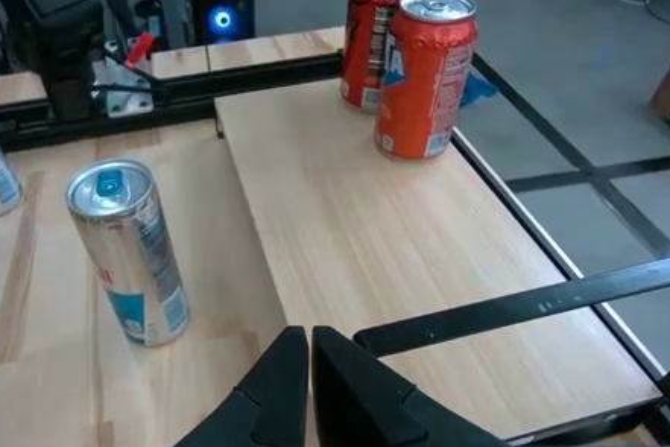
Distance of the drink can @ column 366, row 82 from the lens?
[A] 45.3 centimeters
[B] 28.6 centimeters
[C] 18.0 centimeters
[A] 45.3 centimeters
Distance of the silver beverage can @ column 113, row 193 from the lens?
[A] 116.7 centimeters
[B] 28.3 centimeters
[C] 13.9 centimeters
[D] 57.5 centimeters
[B] 28.3 centimeters
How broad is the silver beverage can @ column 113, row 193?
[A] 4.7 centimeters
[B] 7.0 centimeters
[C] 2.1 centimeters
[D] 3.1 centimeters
[A] 4.7 centimeters
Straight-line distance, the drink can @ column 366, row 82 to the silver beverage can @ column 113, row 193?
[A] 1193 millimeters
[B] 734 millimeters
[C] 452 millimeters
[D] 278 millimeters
[D] 278 millimeters
